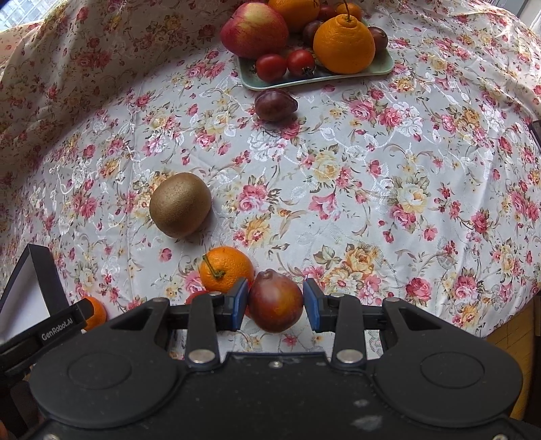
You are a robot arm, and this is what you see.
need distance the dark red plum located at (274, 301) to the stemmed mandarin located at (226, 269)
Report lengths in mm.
77 millimeters or so.

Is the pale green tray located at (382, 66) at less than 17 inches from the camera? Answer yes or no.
yes

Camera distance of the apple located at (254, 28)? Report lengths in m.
Close to 0.204 meters.

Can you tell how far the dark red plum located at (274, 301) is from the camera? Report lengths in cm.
12.2 centimeters.

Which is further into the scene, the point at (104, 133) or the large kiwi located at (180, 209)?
The point at (104, 133), it's more distant.

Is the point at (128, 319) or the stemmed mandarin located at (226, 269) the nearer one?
It's the point at (128, 319).

